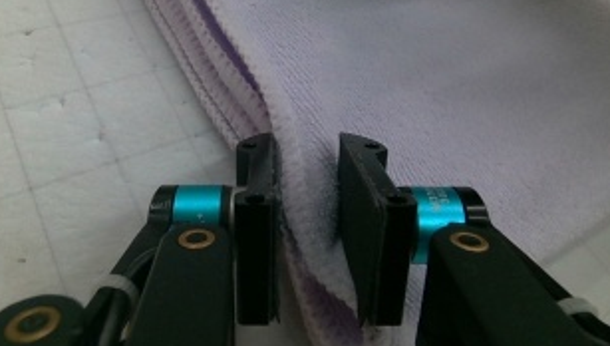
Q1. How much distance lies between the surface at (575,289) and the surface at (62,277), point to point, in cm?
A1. approx. 12.8 centimetres

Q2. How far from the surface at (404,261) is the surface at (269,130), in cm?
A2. approx. 4.3 centimetres

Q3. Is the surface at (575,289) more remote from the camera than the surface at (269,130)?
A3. yes

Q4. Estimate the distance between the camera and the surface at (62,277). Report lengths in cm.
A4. approx. 8.8 centimetres

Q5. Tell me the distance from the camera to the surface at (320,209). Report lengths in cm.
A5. approx. 9.5 centimetres

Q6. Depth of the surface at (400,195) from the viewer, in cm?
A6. approx. 7.7 centimetres

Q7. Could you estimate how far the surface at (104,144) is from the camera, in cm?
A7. approx. 10.4 centimetres

